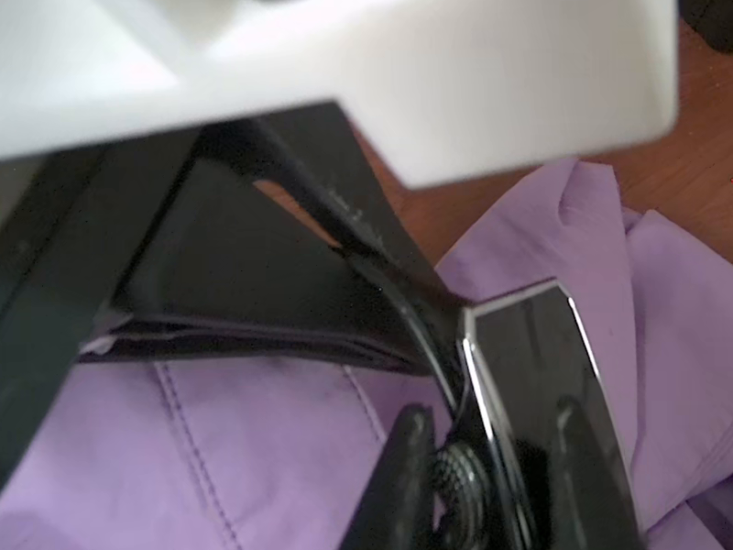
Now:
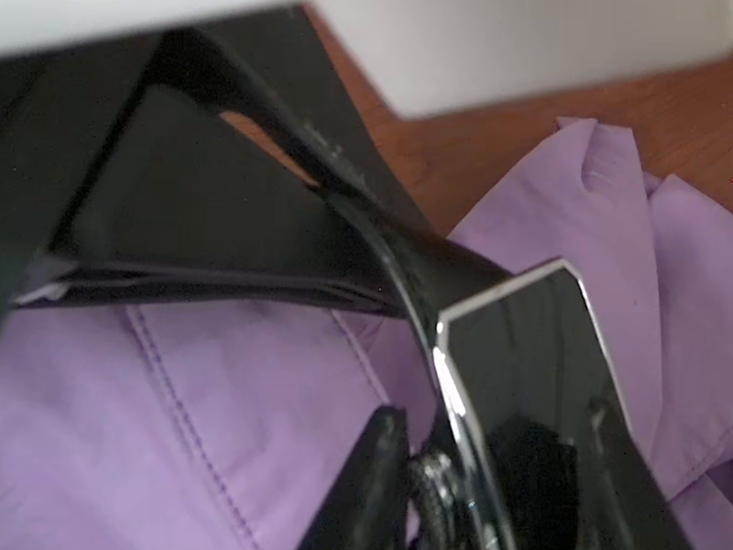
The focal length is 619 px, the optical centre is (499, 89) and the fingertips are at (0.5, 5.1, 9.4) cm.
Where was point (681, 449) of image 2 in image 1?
[659, 478]
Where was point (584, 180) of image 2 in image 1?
[561, 214]
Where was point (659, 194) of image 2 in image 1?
[637, 229]
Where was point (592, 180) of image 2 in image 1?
[569, 214]
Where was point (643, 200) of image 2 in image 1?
[621, 234]
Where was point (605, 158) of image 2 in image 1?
[583, 193]
